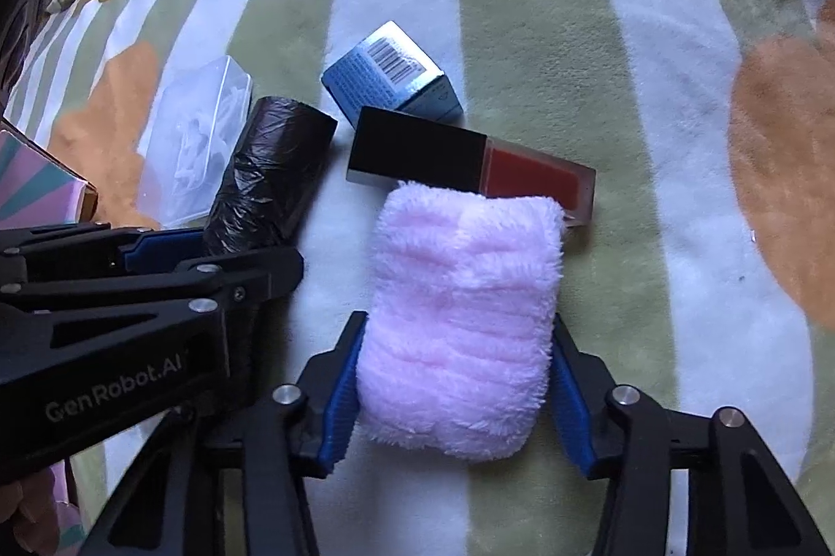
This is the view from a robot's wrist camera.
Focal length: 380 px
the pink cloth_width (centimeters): 4.9
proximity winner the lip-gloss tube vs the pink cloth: pink cloth
